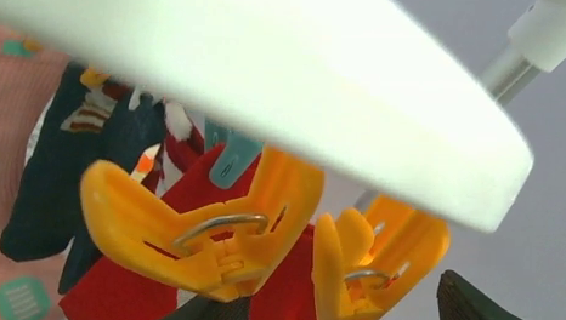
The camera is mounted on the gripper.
Tell me the distance from the viewpoint to the surface at (548, 226). Round it.
=> Roughly 47 cm from the viewpoint.
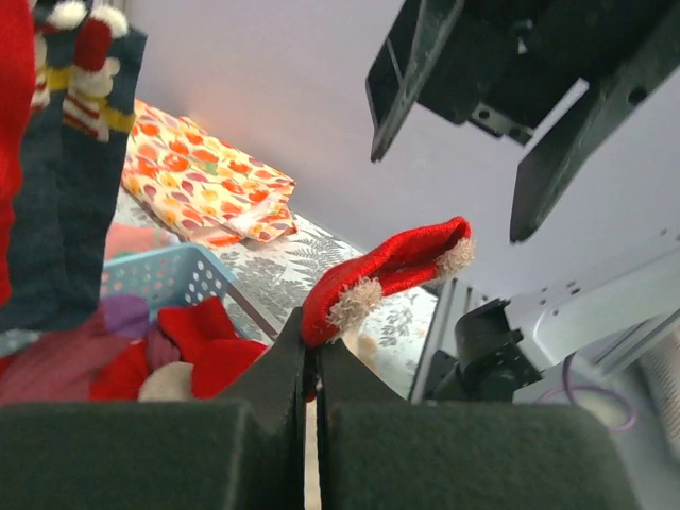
Tell me the distance from the viewpoint to the surface at (239, 286). Round it.
=> Roughly 44 cm from the viewpoint.
